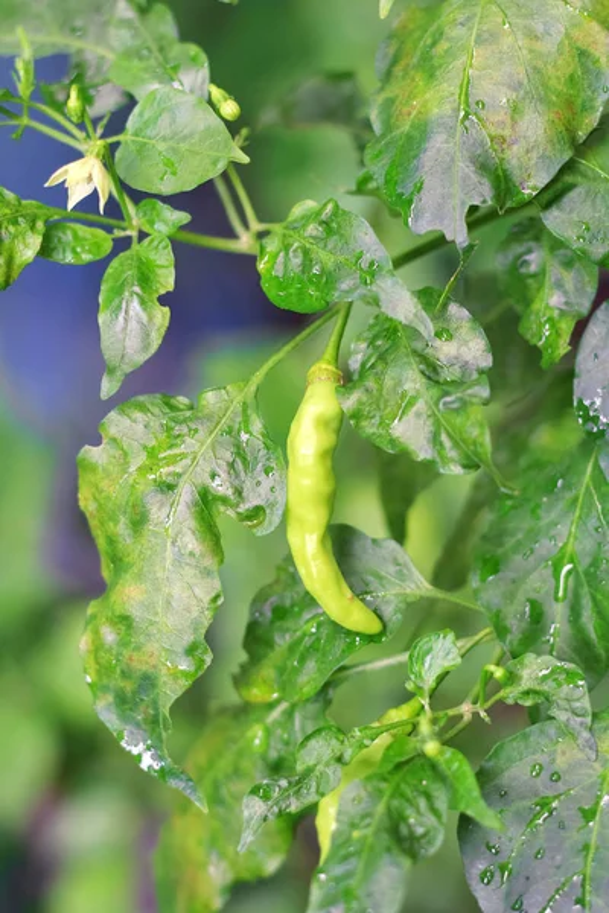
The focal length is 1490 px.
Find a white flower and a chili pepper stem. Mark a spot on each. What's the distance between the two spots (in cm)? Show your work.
White flower: at (82, 180), depth ≈ 34.1 cm
Chili pepper stem: at (337, 337), depth ≈ 35.1 cm
Gap across the image ≈ 6.8 cm
Depth gap = 35.1 − 34.1 = 1.0 cm
Total distance = √(gap across the image² + depth gap²) = √(6.8² + 1.0²) = 6.9 cm
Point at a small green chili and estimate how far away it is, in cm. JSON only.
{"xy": [318, 501], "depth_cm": 34.7}
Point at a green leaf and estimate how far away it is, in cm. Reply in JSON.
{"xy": [168, 550], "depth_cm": 33.3}
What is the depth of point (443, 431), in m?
0.331
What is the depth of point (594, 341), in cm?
33.4
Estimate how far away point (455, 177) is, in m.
0.315
